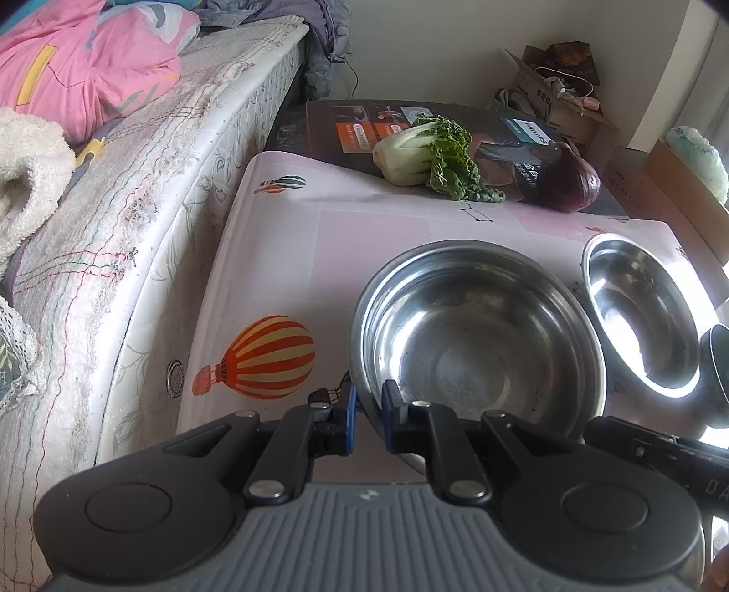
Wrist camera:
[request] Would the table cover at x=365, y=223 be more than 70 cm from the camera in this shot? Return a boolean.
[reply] False
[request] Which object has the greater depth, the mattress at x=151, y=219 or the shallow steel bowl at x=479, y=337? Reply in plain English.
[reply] Of the two, the mattress at x=151, y=219 and the shallow steel bowl at x=479, y=337, the farther is the mattress.
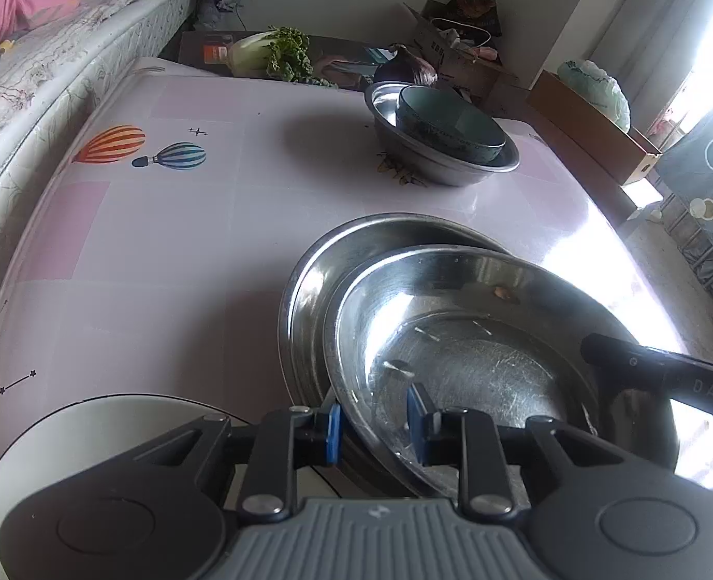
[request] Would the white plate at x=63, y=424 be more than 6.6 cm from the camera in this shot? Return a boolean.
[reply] True
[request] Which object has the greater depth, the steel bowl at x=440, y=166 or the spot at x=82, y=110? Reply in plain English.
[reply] Of the two, the steel bowl at x=440, y=166 and the spot at x=82, y=110, the farther is the spot at x=82, y=110.
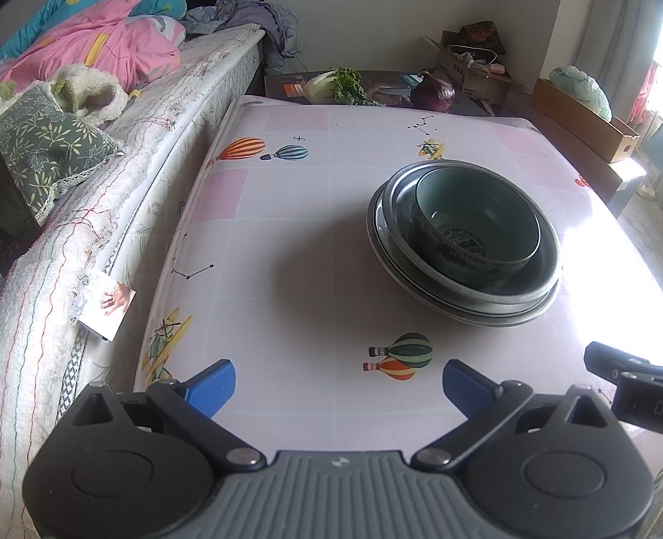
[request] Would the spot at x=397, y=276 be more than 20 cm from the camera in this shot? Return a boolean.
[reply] True
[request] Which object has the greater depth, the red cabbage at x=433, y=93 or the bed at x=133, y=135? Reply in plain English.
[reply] Of the two, the red cabbage at x=433, y=93 and the bed at x=133, y=135, the farther is the red cabbage.
